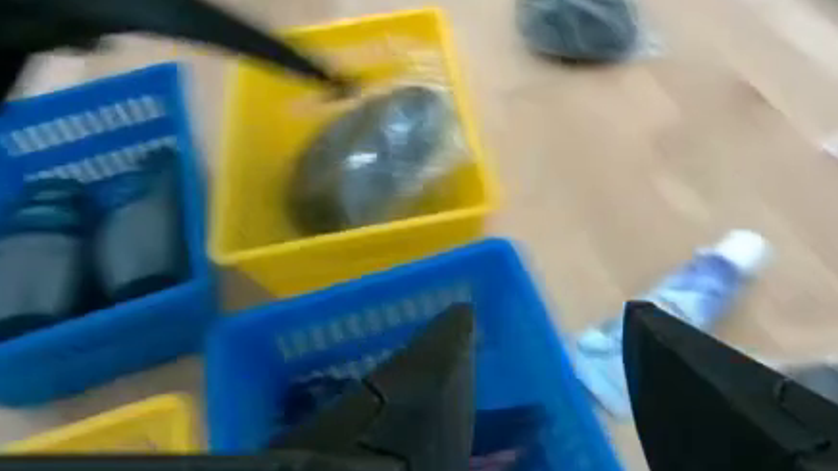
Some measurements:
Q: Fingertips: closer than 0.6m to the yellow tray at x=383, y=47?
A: yes
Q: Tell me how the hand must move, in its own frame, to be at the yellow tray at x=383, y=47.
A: 0.068m left, 0.025m up, 0.258m forward
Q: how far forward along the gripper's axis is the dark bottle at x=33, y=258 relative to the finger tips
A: 0.138m
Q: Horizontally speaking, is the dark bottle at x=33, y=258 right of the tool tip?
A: no
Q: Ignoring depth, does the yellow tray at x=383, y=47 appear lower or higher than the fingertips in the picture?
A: higher
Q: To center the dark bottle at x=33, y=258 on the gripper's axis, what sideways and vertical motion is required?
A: 0.199m left, 0.049m down
